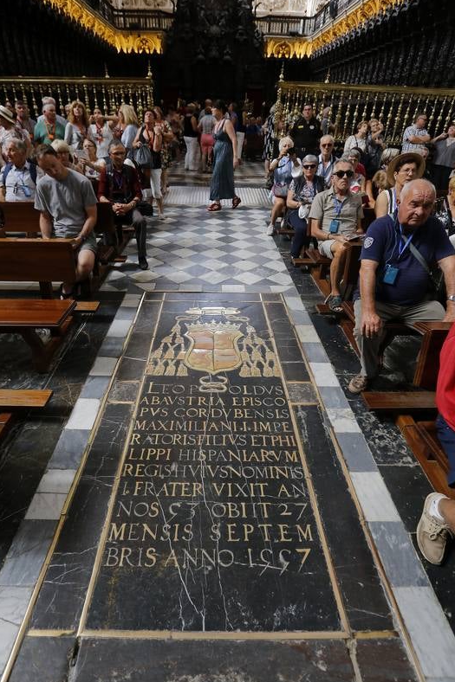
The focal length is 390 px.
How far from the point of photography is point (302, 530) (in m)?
2.03

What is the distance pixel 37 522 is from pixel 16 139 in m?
4.04

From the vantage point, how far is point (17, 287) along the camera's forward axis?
4356 mm

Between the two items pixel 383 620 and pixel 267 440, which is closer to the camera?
pixel 383 620

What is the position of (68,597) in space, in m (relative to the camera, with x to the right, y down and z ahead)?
(-0.69, 1.11, 1.71)

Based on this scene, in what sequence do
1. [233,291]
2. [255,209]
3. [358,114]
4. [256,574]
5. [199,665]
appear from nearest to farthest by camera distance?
[199,665]
[256,574]
[233,291]
[255,209]
[358,114]

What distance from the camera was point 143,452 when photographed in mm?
2432

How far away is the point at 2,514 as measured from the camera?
2048 millimetres

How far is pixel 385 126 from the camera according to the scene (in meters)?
8.84

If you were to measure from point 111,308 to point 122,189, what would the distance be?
1.83m

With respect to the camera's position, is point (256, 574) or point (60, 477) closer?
point (256, 574)

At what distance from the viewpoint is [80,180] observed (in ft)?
12.5

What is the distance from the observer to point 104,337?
11.7 feet

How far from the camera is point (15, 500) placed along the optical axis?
2.12 metres

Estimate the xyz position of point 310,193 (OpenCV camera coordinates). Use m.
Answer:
(1.07, -1.92, 5.08)

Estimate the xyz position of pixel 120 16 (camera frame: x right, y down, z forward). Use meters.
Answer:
(-6.13, -18.52, 21.77)

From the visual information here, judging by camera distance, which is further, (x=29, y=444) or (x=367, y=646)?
(x=29, y=444)

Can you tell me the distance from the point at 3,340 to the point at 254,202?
6.38 meters

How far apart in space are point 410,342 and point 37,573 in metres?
3.35

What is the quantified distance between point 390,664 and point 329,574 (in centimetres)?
36

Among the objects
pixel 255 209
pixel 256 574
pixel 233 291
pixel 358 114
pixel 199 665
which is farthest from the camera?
pixel 358 114

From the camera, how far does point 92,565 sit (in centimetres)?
183

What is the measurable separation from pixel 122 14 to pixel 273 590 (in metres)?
30.0
